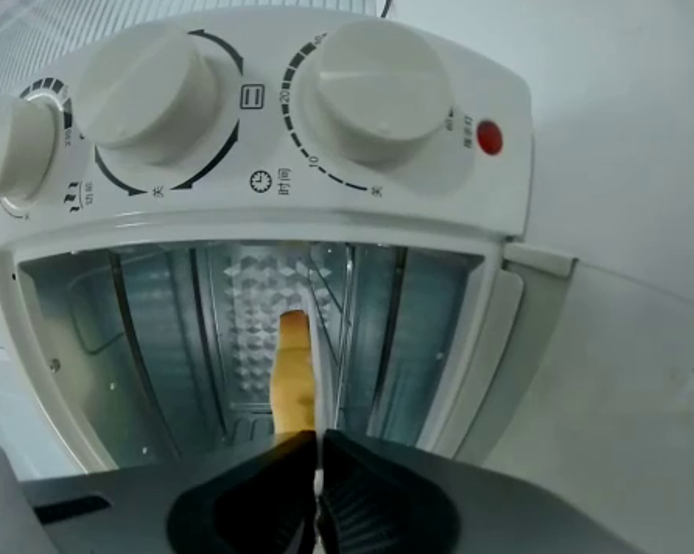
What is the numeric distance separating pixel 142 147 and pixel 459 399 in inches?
6.53

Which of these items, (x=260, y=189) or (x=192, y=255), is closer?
(x=260, y=189)

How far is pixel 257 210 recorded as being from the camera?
6.7 cm

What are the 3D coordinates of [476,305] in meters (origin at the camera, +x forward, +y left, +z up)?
(0.102, -0.060, -0.012)

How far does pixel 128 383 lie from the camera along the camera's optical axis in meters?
0.116

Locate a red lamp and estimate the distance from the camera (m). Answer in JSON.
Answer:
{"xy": [487, 137], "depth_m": 0.077}

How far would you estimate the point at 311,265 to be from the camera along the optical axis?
1.089 feet

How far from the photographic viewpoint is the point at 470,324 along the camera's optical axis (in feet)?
0.341

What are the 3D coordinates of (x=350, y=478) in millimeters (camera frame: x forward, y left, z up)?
(68, -4, -74)

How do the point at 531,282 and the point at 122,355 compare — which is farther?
the point at 122,355

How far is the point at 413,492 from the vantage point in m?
0.048

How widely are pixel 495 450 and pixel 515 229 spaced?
0.116 metres

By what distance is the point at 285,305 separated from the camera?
1.125 feet

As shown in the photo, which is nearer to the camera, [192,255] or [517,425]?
[517,425]

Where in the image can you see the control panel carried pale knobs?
(369, 81)

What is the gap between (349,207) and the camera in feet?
0.239

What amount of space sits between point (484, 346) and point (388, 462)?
0.071 m

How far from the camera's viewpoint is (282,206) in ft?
0.222

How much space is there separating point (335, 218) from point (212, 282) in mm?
299
